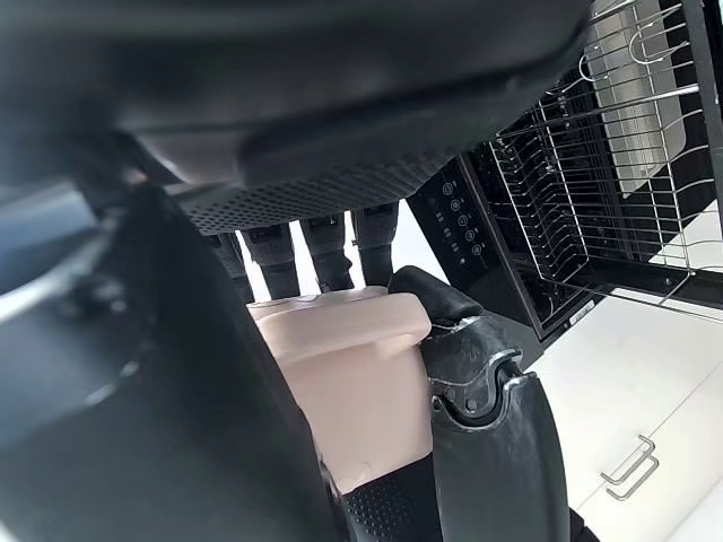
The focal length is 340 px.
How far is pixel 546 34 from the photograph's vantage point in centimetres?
4.8

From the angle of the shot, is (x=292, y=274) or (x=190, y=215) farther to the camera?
(x=292, y=274)

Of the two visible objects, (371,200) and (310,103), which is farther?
(371,200)

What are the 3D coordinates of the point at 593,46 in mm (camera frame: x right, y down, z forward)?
(278, -281, 403)

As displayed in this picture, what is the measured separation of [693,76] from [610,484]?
26.25 inches

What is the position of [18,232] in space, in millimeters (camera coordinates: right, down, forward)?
(-38, -6, 37)

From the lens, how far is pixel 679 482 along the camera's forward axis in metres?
0.65

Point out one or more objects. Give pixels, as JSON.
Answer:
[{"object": "mug", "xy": [363, 383]}]

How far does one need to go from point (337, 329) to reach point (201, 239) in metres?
0.04

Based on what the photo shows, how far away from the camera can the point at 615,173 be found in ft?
1.55

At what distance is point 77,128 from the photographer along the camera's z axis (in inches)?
1.56

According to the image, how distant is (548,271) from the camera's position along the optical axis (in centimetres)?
50.6

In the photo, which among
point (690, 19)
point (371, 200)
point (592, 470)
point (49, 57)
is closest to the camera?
point (49, 57)

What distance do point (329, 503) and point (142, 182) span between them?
0.06 metres

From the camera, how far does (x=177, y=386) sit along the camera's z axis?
0.04 meters

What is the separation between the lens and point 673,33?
39.8 cm

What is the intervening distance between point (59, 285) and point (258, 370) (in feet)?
0.09

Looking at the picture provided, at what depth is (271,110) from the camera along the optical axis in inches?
1.85
